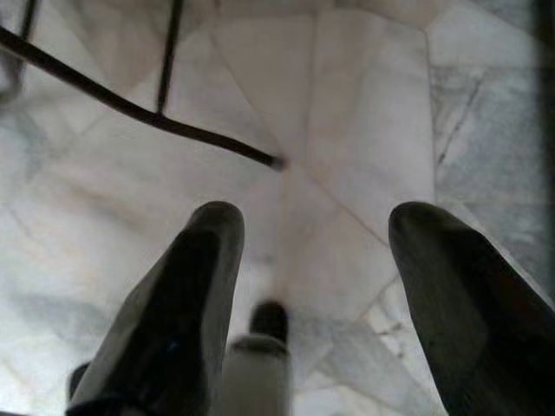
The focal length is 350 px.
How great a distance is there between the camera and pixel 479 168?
683 mm

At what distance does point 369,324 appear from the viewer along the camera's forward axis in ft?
2.069

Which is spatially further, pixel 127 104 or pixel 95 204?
pixel 95 204

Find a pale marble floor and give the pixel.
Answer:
(347,113)

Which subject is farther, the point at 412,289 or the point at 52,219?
the point at 52,219

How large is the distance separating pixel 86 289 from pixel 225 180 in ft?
1.069

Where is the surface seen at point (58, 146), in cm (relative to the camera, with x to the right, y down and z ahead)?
(-43.4, -11.9, 68.5)

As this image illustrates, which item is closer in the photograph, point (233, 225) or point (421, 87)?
point (233, 225)

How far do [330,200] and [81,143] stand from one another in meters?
0.501

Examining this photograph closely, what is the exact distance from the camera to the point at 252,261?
648 millimetres

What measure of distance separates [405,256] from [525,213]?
0.726 meters

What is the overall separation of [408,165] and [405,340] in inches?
12.82

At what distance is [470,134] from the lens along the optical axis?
694 mm

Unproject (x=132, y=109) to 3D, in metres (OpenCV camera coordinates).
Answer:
(-0.214, -0.141, 0.509)

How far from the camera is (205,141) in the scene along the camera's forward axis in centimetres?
57.6

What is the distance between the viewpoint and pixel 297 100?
696 millimetres

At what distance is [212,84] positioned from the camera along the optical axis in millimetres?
701

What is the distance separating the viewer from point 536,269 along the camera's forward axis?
2.147 feet
